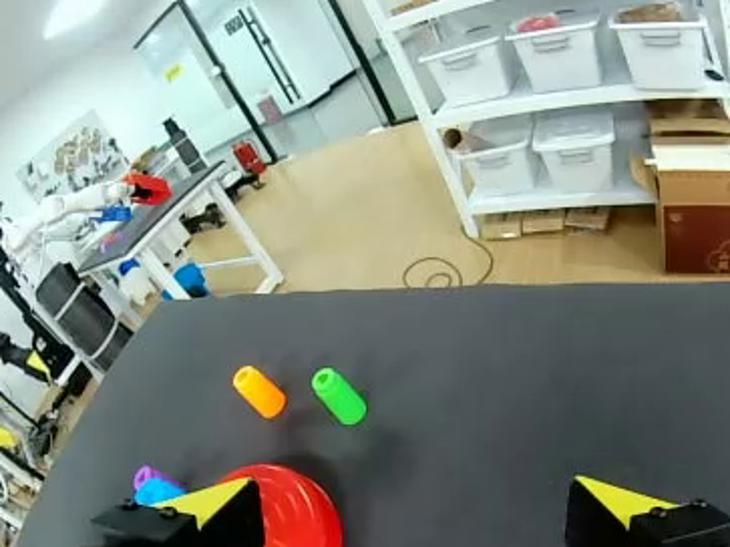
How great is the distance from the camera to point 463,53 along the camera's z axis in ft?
4.433

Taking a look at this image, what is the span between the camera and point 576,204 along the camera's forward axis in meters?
1.499

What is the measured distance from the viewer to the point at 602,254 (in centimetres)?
140.3

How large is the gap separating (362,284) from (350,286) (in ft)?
0.221

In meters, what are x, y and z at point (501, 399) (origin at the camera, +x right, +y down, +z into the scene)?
(0.110, 0.101, 0.320)

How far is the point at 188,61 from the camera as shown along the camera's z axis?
450.5 cm

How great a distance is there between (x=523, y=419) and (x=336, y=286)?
1773 mm

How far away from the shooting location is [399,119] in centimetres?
407.4

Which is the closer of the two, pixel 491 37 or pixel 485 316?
pixel 485 316

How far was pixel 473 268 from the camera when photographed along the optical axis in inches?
66.05

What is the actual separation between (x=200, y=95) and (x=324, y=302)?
5255 mm

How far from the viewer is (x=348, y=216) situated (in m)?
2.607

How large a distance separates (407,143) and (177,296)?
201.0 centimetres

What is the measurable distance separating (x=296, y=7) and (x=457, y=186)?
3633 millimetres

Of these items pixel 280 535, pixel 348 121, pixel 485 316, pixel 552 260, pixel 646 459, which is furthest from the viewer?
pixel 348 121

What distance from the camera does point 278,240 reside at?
284.2 cm

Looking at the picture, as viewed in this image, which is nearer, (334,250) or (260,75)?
(334,250)

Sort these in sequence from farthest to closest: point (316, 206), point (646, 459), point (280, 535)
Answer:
point (316, 206)
point (280, 535)
point (646, 459)

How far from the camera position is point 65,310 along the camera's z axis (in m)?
1.813

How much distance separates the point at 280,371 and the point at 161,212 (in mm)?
1695

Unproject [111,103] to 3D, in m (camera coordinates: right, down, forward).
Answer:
(-3.145, -2.170, 4.255)

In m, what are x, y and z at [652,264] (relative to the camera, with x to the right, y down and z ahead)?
(0.993, -0.065, 1.247)

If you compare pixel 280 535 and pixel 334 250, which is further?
pixel 334 250
